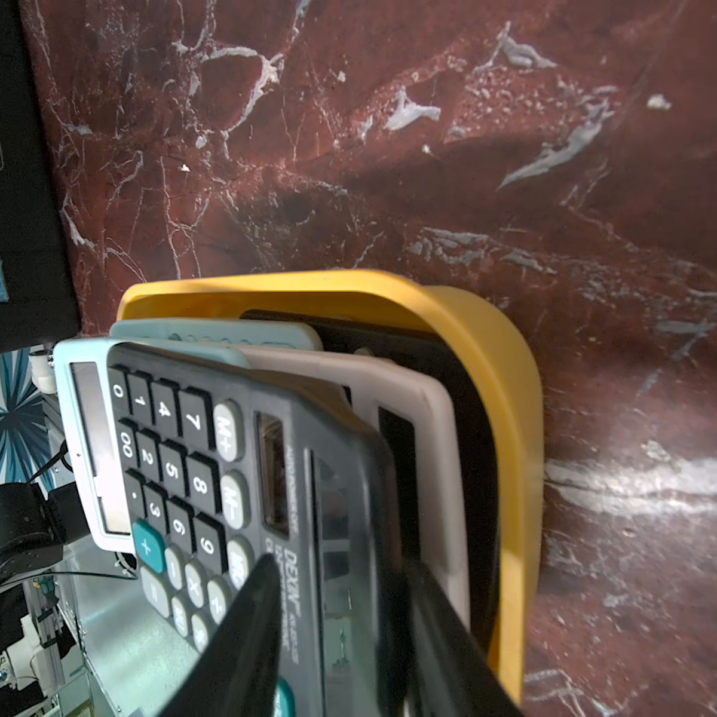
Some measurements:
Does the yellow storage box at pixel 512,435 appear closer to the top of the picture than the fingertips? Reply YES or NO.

YES.

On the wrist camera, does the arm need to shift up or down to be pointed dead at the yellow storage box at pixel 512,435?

It has to go up to point at the yellow storage box at pixel 512,435.

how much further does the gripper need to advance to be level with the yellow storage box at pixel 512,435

Still 1.7 cm.

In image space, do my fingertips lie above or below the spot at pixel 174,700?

The fingertips appear above the spot at pixel 174,700 in the frame.

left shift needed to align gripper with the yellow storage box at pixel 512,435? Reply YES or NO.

NO.

